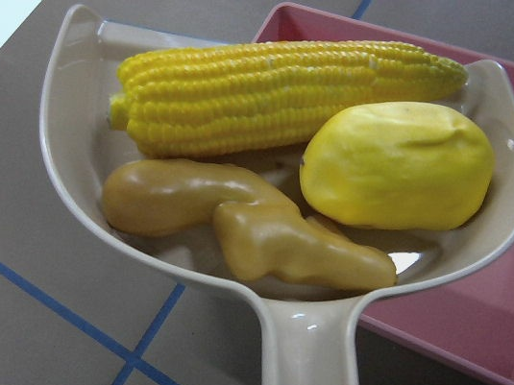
The physical width of the corn cob comes out to 0.043 meters.
The longest visible dimension of the corn cob is 0.172 meters.
The corn cob sits 0.185 meters from the camera.
